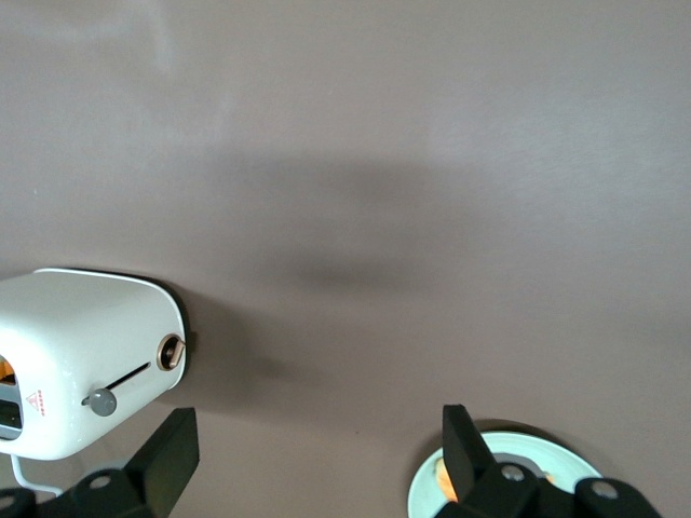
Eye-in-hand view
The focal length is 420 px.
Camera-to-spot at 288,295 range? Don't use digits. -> forty-four centimetres
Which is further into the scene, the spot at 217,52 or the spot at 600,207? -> the spot at 217,52
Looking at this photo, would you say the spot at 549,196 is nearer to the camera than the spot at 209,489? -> yes
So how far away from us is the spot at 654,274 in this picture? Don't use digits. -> thirty-five centimetres
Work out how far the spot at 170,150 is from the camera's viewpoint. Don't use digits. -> forty-four centimetres
